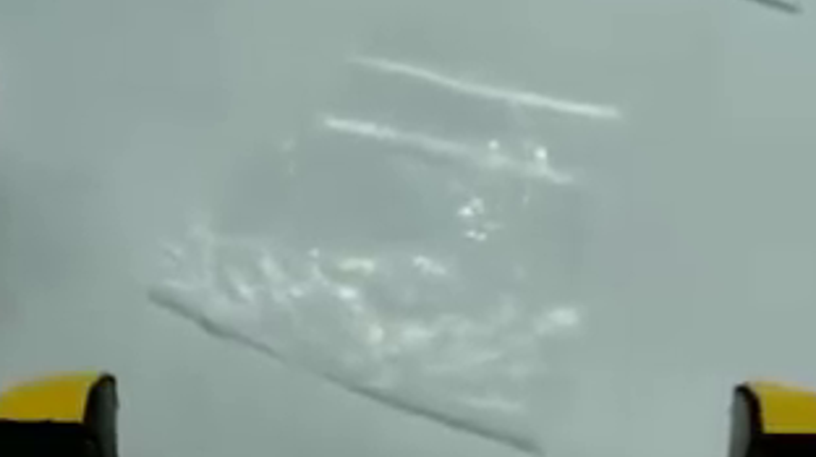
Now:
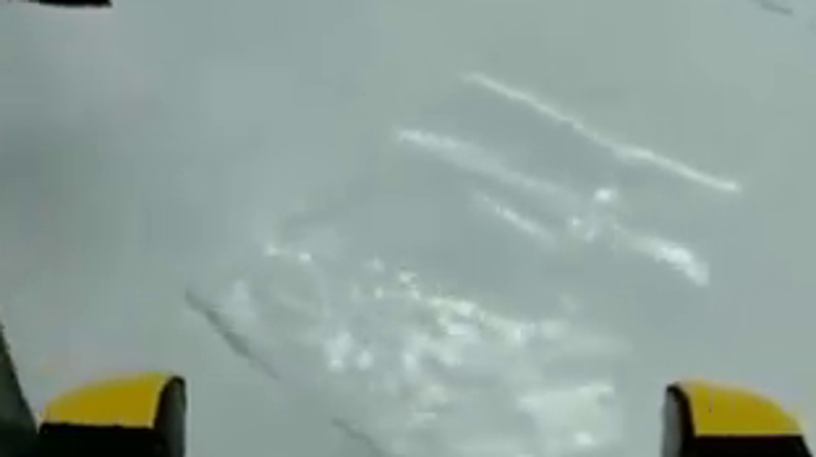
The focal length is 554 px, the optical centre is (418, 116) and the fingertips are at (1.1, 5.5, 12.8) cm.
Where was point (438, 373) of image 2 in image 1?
[394, 314]
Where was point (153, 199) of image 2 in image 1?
[87, 217]
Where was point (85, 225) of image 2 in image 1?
[28, 254]
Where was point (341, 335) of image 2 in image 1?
[295, 299]
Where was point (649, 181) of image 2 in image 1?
[544, 126]
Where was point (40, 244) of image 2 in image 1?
out of view
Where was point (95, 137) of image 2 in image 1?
[17, 175]
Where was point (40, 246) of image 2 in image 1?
out of view
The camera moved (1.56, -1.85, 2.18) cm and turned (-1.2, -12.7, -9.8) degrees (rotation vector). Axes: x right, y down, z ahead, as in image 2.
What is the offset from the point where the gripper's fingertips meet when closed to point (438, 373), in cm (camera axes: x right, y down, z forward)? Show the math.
Same point in image 1: (394, 314)
Lens distortion: too large to triangulate
Estimated depth ≈ 17.9 cm
Right of the camera ≈ 0.7 cm
Down from the camera ≈ 9.0 cm
Offset = (right, down, depth) - fingertips = (0.7, 9.0, 17.9) - (1.1, 5.5, 12.8) = (-0.4, 3.5, 5.1) cm
Would closing now pinch that exact spot? no
